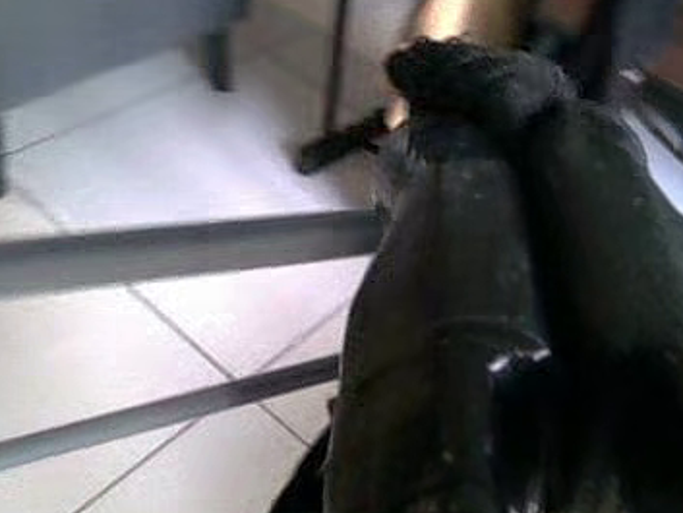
Query: How far does the camera sit from the surface at <64, 206>?
Result: About 112.5 centimetres.
Query: If you stretched a string from the surface at <606, 117> straight to the surface at <20, 177>, how long would it be?
Result: Roughly 119.1 centimetres.
Query: Find the distance between the surface at <22, 12> and the camera.
Result: About 97.2 centimetres.
